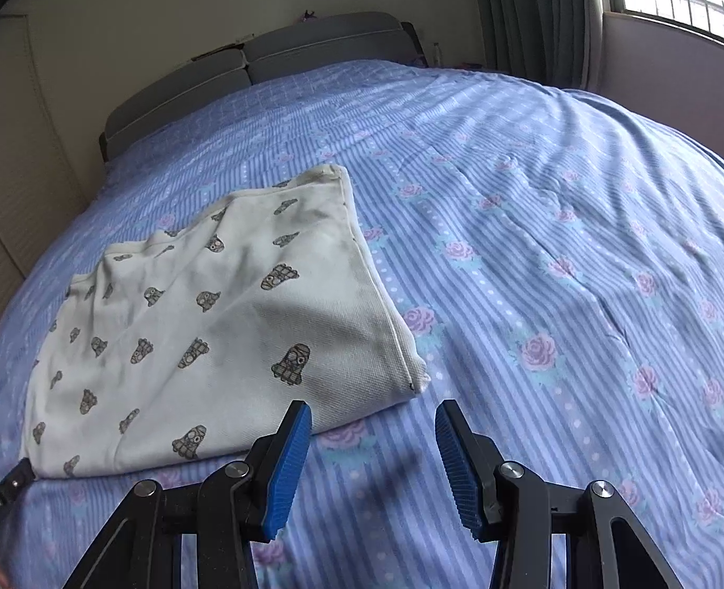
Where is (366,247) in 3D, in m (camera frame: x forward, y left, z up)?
(0.208, -0.003, 0.031)

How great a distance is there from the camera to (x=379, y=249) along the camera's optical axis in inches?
8.50

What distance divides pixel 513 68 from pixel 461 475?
7.393 feet

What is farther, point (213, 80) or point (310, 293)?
point (213, 80)

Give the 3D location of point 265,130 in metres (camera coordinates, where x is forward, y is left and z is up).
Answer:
(0.567, 0.193, 0.328)

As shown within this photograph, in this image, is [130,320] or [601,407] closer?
[601,407]

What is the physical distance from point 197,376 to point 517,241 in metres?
0.223

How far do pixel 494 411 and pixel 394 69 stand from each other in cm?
138.7

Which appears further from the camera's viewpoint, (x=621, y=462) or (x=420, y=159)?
(x=420, y=159)

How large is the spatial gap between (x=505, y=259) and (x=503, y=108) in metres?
0.392

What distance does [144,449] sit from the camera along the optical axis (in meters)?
0.142

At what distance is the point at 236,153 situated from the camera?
48.2 cm

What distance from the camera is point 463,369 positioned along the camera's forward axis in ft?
0.479

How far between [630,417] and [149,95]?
2.097 meters

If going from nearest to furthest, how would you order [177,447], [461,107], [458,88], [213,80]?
1. [177,447]
2. [461,107]
3. [458,88]
4. [213,80]

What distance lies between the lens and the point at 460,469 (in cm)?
8.0

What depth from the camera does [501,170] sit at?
27.2 cm

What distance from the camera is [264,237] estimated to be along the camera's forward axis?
0.241 m

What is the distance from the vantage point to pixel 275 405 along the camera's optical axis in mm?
147

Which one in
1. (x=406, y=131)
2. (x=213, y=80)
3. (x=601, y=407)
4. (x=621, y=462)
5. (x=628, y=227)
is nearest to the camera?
(x=621, y=462)

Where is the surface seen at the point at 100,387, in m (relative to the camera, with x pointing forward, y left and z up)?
(0.181, 0.203, -0.066)

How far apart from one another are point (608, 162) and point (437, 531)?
384mm

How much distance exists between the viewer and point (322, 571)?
3.69 inches
